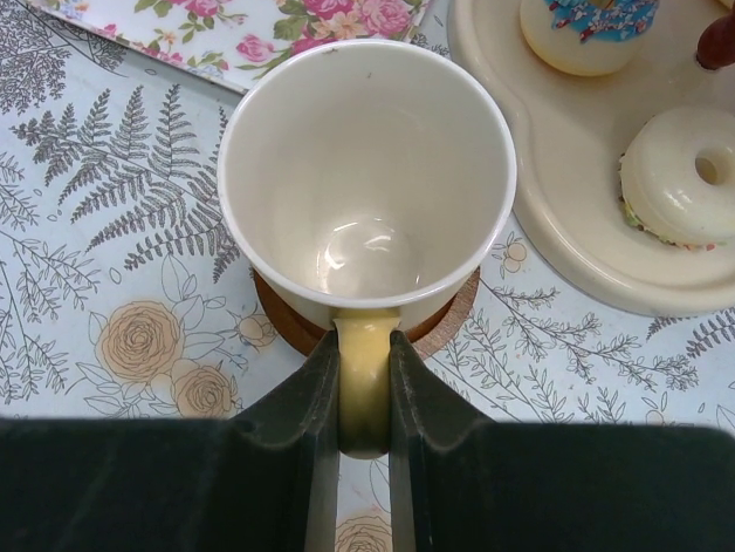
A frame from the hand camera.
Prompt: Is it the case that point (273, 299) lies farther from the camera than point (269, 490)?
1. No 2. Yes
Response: 2

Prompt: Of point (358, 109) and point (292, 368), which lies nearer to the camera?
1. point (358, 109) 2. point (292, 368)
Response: 1

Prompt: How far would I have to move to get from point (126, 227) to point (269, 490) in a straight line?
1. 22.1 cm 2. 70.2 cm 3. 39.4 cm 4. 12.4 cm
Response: 1

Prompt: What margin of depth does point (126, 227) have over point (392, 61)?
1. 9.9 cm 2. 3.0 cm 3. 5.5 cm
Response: 1

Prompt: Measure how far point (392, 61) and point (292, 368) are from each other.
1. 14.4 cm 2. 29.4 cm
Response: 1

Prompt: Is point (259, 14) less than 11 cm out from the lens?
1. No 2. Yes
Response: 1

